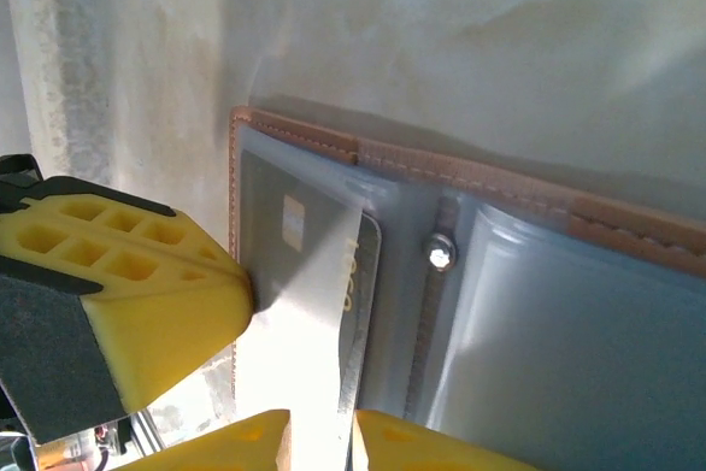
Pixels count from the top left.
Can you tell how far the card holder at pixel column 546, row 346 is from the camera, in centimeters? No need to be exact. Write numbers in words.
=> seven centimetres
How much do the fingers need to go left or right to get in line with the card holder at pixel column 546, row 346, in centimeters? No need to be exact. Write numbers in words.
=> right: three centimetres
